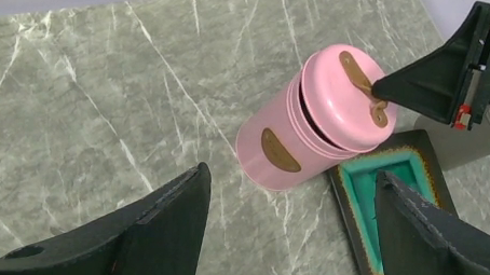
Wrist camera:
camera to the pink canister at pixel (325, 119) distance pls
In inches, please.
15.0
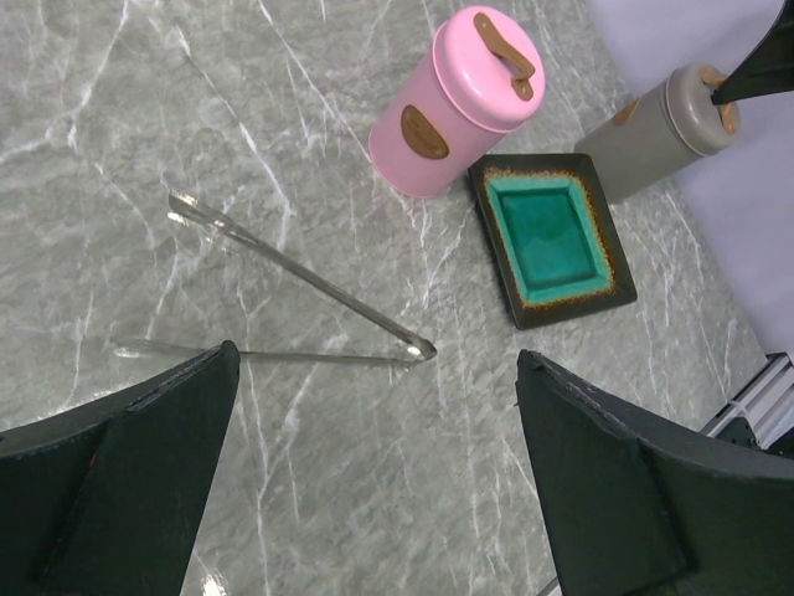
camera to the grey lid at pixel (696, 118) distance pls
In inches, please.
20.9
